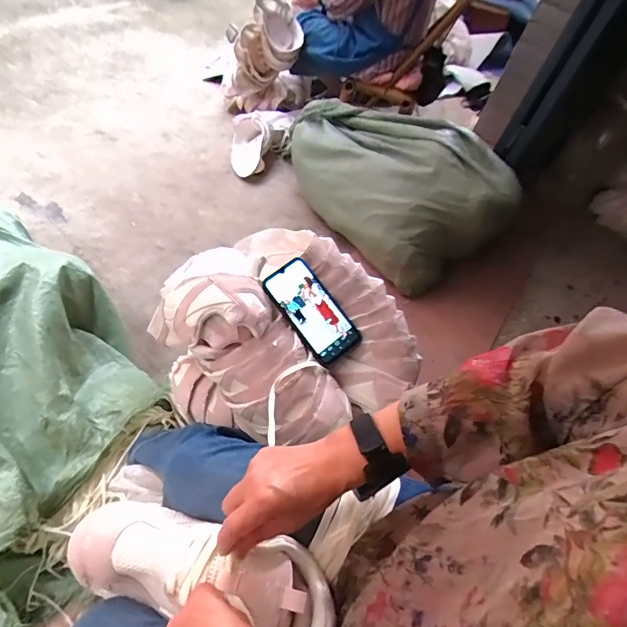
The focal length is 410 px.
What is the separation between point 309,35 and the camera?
5.246ft

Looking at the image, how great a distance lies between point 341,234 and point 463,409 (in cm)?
108.9

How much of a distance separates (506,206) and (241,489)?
3.653ft

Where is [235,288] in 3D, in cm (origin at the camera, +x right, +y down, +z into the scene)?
(-10.8, -3.4, 57.0)

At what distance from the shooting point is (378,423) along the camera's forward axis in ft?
1.203

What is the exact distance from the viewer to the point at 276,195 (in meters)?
1.526

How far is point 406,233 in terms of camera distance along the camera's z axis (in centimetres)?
117.6

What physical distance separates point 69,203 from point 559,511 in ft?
5.016

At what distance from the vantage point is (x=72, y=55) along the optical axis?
2044mm

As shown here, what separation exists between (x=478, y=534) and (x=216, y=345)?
0.399 m

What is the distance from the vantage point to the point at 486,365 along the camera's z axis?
345 millimetres

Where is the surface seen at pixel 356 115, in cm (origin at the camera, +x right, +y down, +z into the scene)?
(13.7, -63.7, 132.1)

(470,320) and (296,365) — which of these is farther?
(470,320)

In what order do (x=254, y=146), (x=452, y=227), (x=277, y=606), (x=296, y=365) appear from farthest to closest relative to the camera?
(x=254, y=146), (x=452, y=227), (x=296, y=365), (x=277, y=606)

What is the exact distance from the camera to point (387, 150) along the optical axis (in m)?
1.216

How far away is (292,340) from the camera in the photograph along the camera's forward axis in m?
0.606

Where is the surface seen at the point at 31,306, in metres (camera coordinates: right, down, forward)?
(-0.517, -0.012, 0.752)

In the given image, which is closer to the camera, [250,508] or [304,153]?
[250,508]

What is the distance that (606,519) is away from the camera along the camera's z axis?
7.85 inches

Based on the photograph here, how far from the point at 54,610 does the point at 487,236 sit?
52.28 inches

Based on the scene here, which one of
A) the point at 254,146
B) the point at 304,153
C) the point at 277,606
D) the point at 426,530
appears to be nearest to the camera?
the point at 426,530

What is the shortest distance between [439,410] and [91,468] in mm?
630

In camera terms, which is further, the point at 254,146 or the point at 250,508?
the point at 254,146
